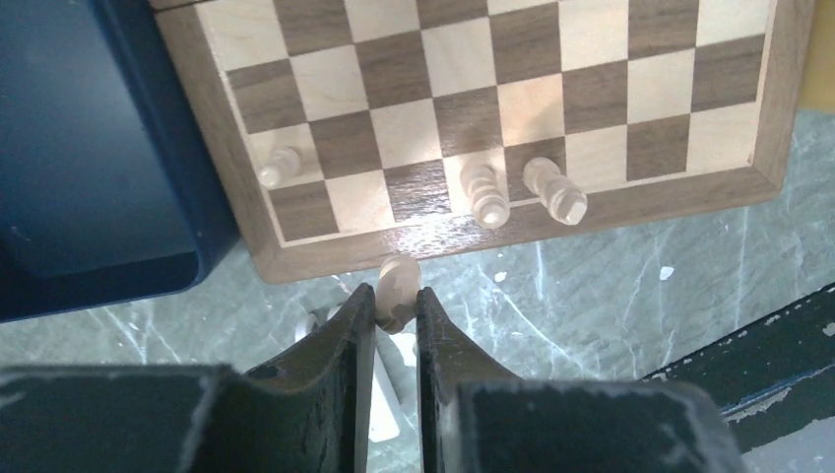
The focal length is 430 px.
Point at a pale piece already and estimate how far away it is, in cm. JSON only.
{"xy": [560, 196], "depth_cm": 17.4}
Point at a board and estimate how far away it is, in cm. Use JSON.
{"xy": [636, 89], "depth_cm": 20.0}
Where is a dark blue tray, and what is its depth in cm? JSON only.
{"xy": [120, 232], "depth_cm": 25.5}
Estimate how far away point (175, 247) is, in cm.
25.9
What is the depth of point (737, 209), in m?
0.25
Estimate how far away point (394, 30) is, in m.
0.19
